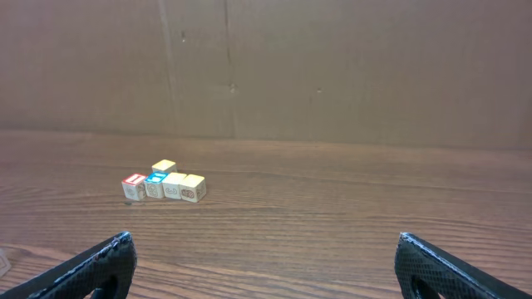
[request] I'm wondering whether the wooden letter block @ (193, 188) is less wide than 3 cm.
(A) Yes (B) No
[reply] B
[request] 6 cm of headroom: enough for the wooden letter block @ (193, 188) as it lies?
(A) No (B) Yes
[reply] B
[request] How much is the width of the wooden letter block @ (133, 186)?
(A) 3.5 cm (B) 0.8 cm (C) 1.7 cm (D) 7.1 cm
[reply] A
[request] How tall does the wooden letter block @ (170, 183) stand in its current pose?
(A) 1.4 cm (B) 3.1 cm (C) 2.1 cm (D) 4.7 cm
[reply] B
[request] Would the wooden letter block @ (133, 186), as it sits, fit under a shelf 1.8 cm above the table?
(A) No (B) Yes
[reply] A
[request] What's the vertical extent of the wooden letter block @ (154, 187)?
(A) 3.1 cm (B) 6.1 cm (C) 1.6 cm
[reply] A
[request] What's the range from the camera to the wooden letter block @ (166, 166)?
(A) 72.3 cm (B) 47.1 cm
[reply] B
